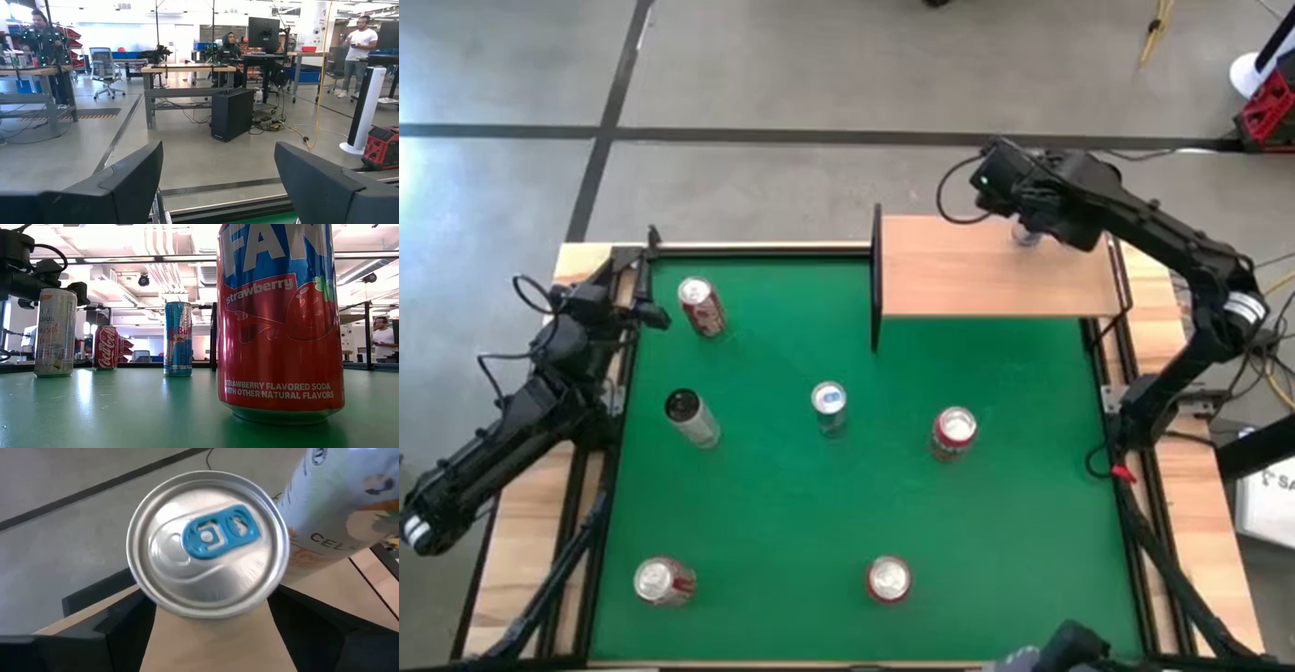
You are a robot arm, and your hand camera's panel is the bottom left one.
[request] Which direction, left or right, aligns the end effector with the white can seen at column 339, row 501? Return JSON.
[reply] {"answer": "right"}
